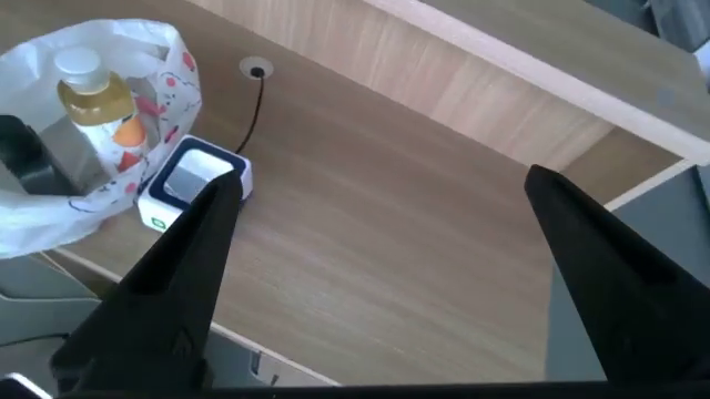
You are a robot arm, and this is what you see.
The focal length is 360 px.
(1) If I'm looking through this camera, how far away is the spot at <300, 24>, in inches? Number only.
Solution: 24.1
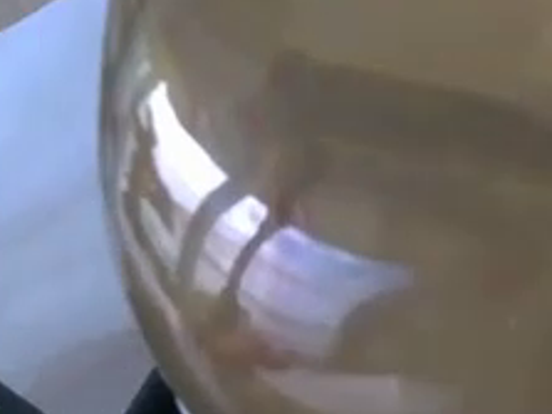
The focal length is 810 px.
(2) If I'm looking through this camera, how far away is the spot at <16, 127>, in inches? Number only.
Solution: 8.9
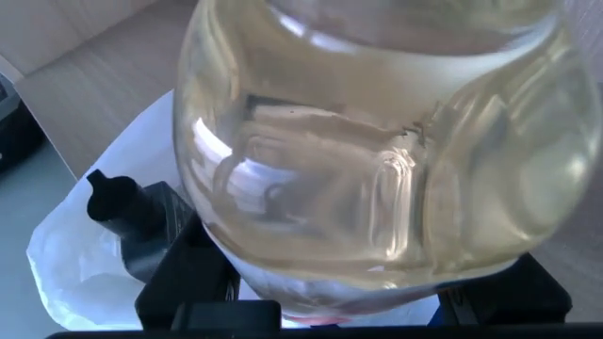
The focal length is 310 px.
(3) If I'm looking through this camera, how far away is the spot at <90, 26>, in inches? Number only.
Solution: 21.7
